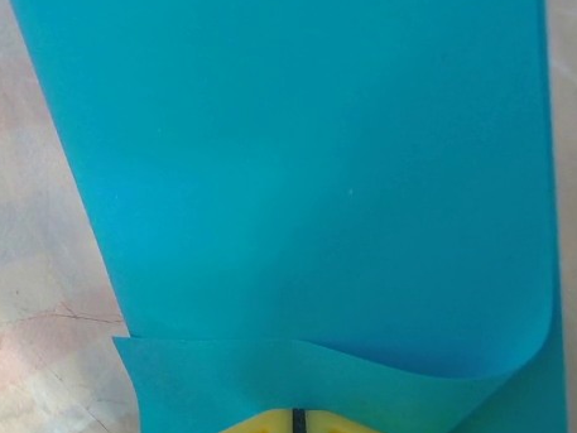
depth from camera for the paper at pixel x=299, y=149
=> The camera is 7.2 cm from the paper at pixel x=299, y=149.
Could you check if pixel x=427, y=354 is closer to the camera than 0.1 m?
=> Yes.
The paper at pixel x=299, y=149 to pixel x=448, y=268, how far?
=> Roughly 2.6 cm in a straight line.
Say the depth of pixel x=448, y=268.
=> Estimated at 6.3 cm.
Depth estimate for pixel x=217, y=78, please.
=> About 7.7 cm from the camera.
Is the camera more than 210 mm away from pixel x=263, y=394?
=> No.
